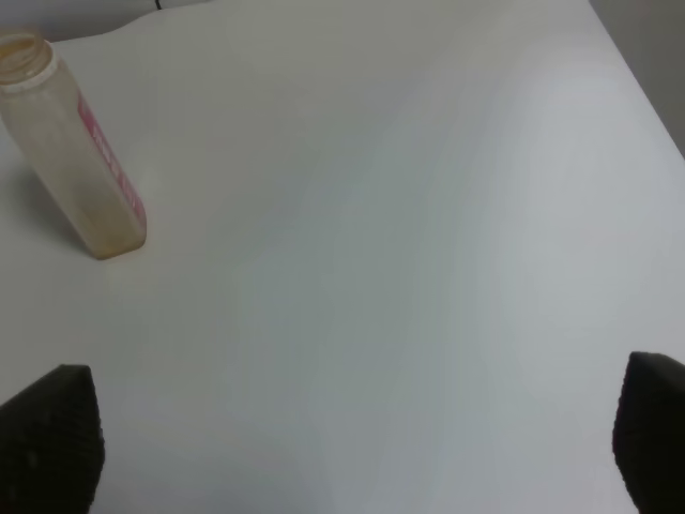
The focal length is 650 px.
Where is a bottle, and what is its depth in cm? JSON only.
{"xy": [46, 112], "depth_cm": 33.8}
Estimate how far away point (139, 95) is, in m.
0.54
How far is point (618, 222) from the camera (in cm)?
42.9
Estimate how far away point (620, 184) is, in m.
0.45
